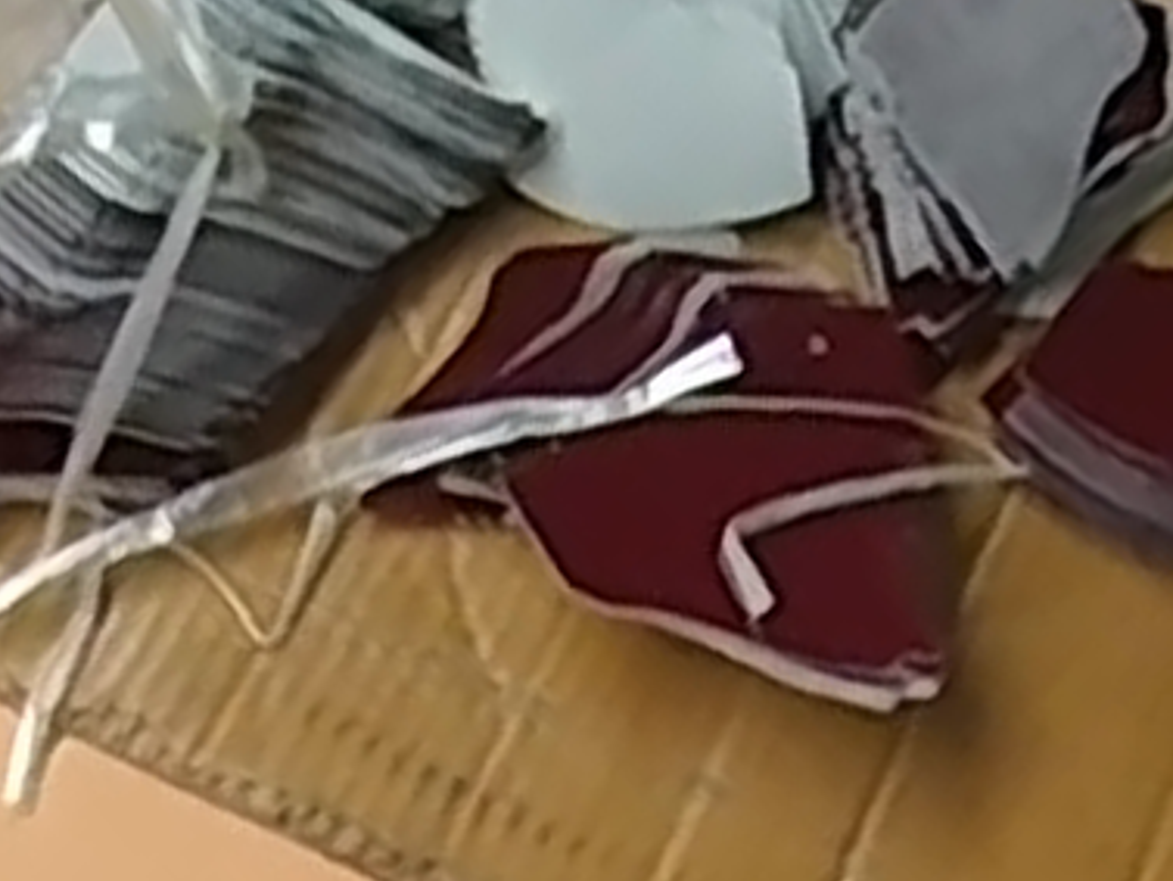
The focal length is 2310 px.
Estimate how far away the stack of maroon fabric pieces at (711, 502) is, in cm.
56.8
